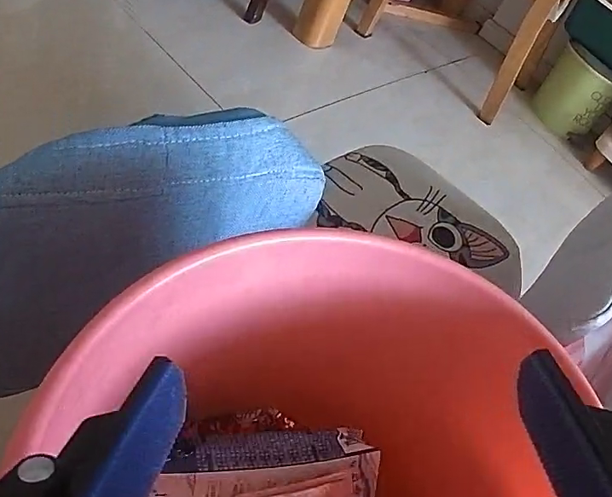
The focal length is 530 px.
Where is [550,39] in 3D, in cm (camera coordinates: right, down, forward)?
(71.4, -61.5, 133.2)

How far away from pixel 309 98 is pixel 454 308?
0.967 m

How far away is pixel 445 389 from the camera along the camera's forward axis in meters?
0.223

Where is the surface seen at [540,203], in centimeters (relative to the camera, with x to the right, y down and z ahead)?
(56.1, -10.6, 116.1)

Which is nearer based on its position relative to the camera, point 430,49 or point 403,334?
point 403,334

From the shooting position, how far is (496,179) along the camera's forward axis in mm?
1151

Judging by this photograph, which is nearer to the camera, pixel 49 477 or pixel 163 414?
pixel 49 477

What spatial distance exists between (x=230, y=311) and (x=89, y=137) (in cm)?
10.4

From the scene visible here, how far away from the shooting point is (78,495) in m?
0.069

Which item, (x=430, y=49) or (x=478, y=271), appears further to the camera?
(x=430, y=49)

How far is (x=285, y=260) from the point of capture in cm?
18.8

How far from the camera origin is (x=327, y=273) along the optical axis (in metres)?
0.197

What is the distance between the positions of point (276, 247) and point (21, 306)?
13.1cm

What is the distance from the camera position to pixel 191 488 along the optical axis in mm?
224

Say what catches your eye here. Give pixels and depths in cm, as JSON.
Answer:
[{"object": "pink bucket", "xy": [442, 316], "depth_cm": 20.8}]

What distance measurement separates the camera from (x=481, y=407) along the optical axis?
0.214 metres

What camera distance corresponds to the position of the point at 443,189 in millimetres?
615

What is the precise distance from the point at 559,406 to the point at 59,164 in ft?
0.686
